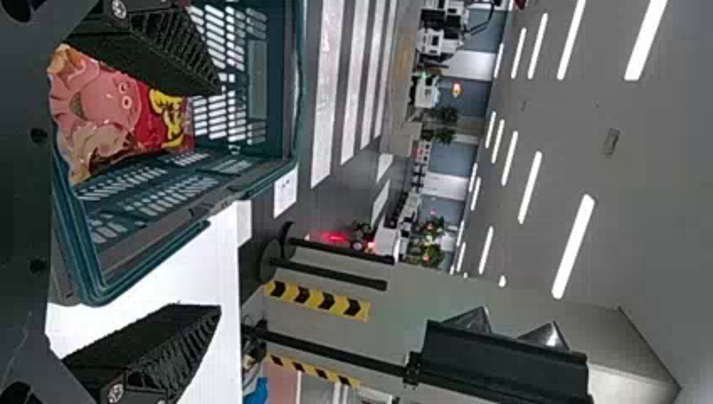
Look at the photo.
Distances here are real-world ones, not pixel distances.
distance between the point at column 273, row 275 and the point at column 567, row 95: 480 cm.
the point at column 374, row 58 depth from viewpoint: 480 cm.
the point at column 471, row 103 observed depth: 1352 cm.
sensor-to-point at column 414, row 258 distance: 1059 cm.
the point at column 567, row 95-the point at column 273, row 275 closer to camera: The point at column 273, row 275.
